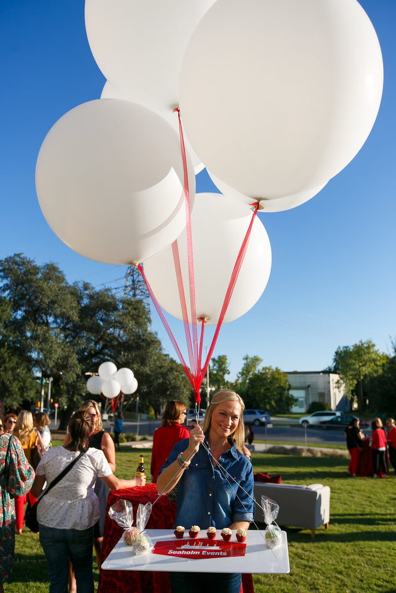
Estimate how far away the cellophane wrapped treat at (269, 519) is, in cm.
215.2
